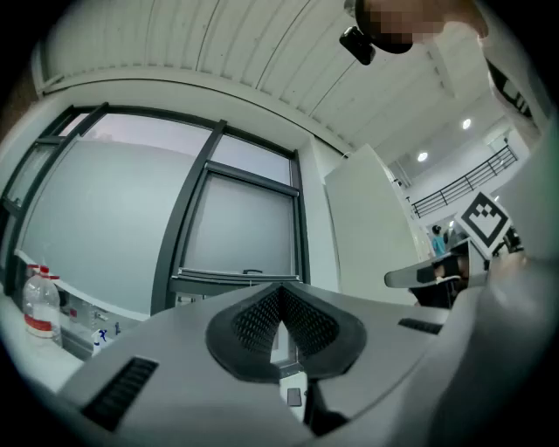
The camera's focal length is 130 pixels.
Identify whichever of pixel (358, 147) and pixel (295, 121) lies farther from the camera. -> pixel (358, 147)
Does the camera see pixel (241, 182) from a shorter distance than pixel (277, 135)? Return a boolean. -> true
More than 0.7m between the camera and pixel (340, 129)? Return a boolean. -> true
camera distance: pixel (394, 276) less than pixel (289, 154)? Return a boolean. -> true
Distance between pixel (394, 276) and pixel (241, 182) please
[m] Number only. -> 1.13
